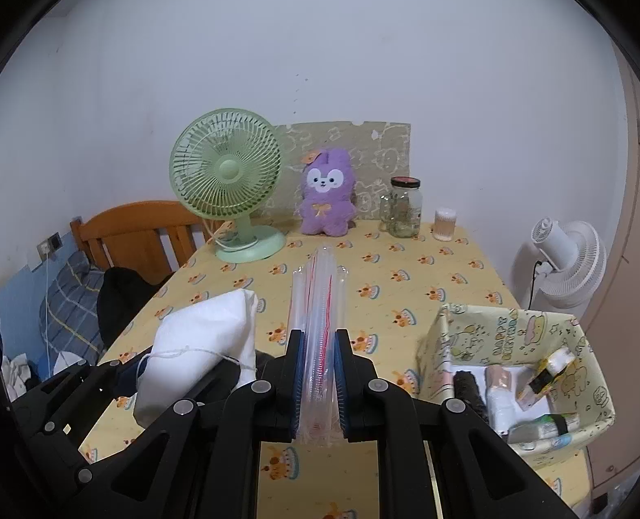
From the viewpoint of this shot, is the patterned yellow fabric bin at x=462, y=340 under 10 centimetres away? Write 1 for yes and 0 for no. 0
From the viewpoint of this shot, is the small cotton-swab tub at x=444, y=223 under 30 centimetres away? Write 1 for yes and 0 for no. 0
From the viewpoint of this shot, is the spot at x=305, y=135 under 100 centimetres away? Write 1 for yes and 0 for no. 1
